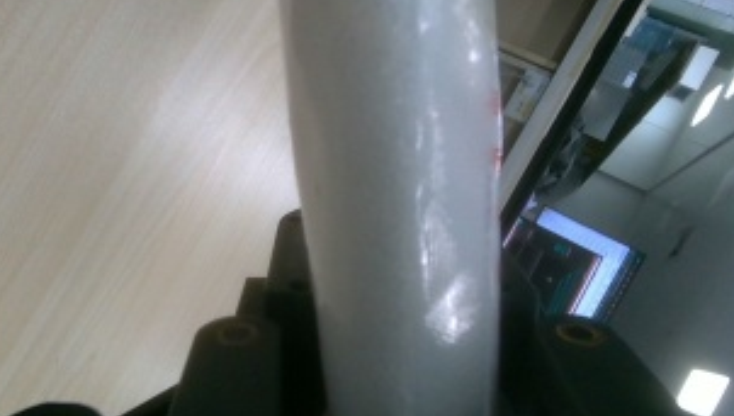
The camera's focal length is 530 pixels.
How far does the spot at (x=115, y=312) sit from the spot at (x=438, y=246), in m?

0.287 m.

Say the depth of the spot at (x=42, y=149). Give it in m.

0.199 m.

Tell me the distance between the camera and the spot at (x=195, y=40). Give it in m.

0.252 m.

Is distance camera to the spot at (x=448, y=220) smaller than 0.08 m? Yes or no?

Yes.

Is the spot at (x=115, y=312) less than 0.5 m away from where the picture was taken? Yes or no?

Yes.

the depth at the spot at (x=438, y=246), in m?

0.064 m.

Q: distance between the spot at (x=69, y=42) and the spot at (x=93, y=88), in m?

0.024 m.

